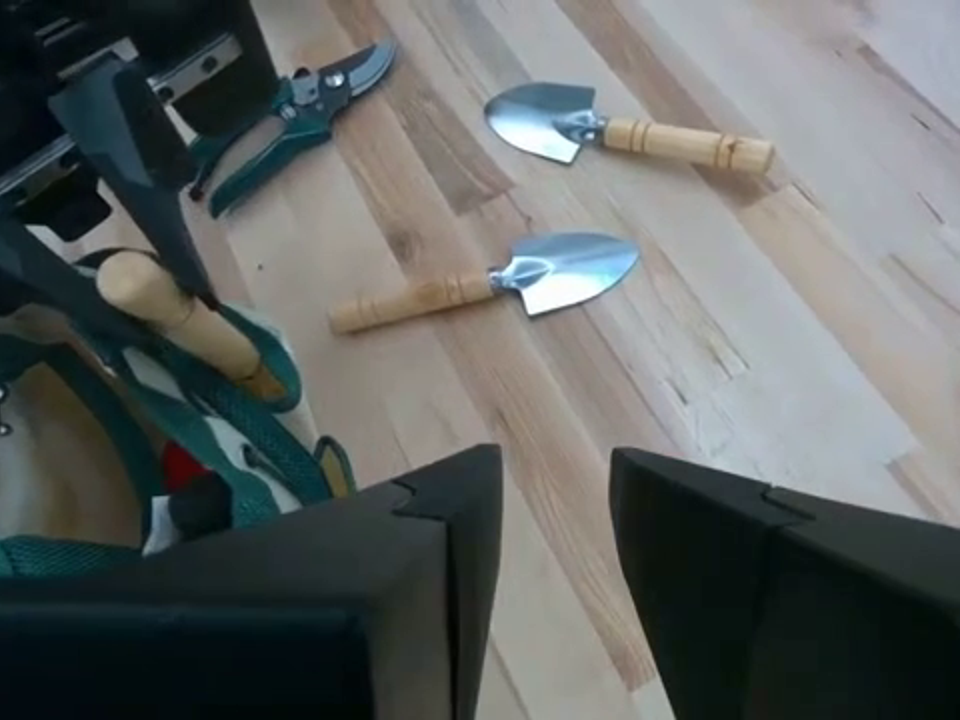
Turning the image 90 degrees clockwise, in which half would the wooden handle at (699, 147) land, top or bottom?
bottom

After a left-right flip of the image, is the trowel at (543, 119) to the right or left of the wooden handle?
right

